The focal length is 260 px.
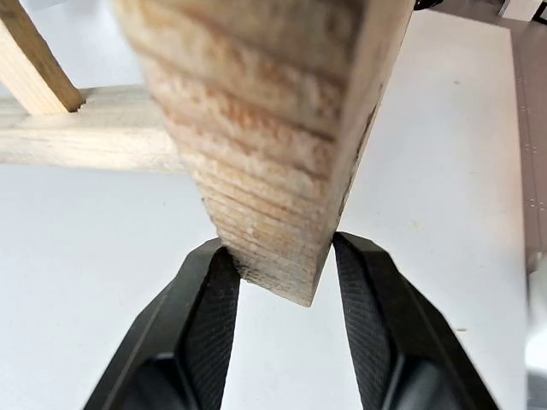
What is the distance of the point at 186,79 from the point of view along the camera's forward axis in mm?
42

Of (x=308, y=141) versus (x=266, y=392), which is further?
(x=266, y=392)

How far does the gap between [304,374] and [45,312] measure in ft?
0.569

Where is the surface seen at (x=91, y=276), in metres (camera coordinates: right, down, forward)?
(-0.136, 0.040, 0.187)

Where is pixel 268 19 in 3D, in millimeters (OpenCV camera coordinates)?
(-2, -25, 32)

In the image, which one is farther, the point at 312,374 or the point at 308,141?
the point at 312,374

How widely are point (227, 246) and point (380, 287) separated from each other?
0.145 feet

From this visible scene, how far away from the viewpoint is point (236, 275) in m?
0.090

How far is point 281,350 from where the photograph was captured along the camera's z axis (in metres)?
0.165

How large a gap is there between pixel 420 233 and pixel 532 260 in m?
0.094

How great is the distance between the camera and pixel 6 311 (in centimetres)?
16.8

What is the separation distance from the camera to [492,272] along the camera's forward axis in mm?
210

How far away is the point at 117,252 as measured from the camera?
0.652 ft

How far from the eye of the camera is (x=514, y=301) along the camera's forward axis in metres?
0.196

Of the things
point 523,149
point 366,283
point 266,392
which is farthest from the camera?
point 523,149

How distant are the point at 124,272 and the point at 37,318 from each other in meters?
0.056

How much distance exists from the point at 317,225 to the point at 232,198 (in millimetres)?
21

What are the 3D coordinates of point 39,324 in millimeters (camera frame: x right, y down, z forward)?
(-155, 66, 165)

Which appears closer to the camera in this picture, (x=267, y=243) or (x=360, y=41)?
(x=360, y=41)

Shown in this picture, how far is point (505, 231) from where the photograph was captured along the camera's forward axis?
23.6 centimetres

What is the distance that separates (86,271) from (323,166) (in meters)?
0.210

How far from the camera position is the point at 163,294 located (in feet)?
0.210

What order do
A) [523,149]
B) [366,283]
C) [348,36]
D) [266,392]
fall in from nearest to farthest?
1. [348,36]
2. [366,283]
3. [266,392]
4. [523,149]
